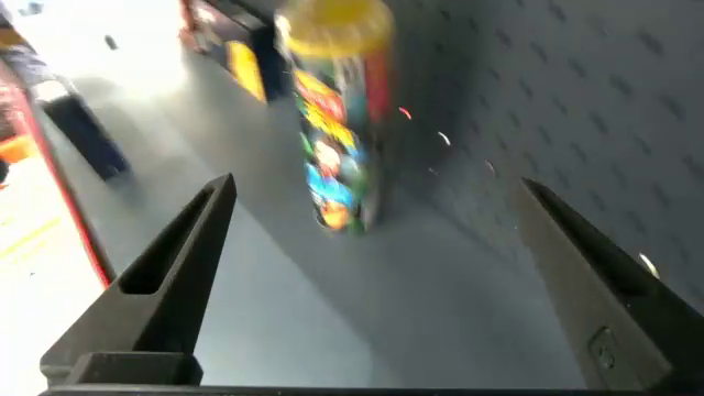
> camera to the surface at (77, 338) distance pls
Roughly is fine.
7 cm or so.
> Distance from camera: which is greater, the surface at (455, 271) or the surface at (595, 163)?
The surface at (455, 271) is the more distant one.
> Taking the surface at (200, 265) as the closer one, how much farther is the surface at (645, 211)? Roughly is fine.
Around 13 cm, I think.
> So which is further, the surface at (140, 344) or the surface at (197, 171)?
The surface at (197, 171) is more distant.
